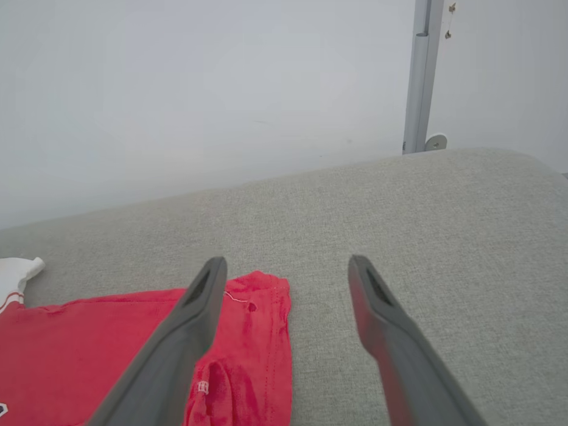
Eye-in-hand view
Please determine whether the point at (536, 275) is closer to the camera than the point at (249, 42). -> Yes
